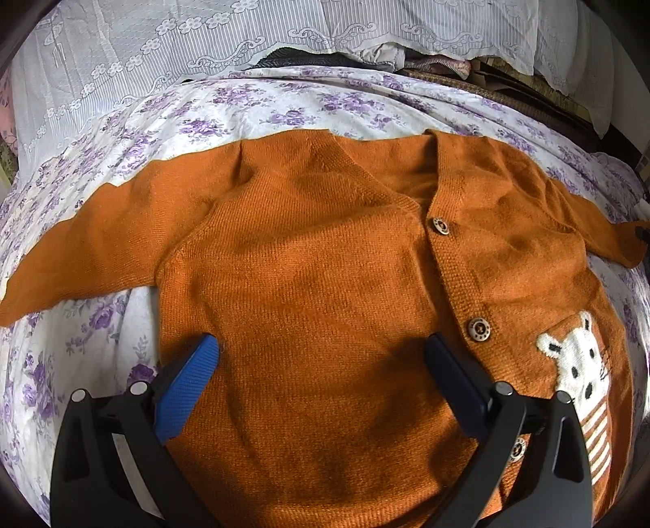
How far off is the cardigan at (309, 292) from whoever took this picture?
It's 112 mm away.
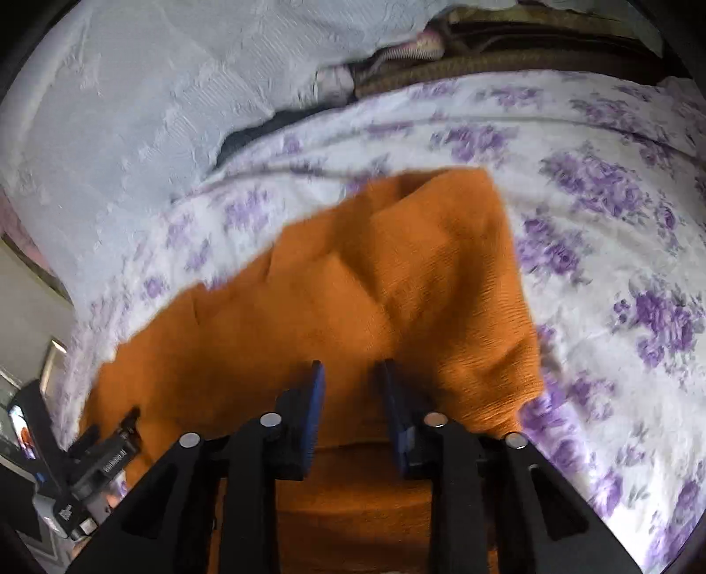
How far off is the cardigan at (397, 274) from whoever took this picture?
It's 115 mm away.
